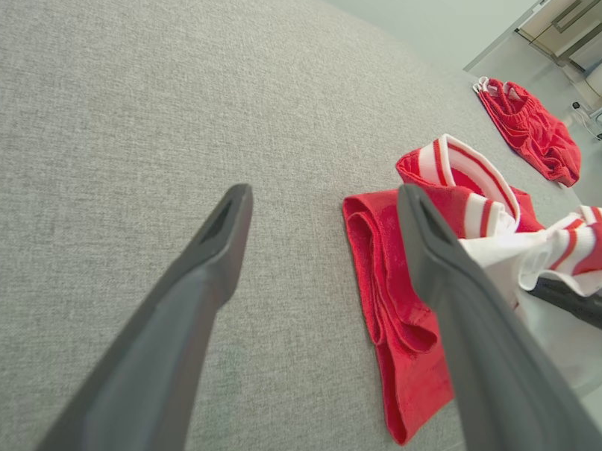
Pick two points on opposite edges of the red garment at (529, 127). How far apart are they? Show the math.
Physical span ~ 18.5 cm
Opposite edges: (483, 85), (579, 174)
Span in pixels = sqrt((579 - 483)**2 + (174 - 85)**2) = 131 px
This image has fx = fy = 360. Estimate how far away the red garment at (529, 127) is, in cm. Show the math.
Depth = focal length * physical span / span in pixels = 360 * 18.5 / 131 = 50.8 cm
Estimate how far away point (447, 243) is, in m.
0.080
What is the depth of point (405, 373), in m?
0.200
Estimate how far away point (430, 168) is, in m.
0.201
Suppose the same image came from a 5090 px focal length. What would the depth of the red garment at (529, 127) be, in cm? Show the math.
Depth = focal length * physical span / span in pixels = 5090 * 18.5 / 131 = 718.8 cm
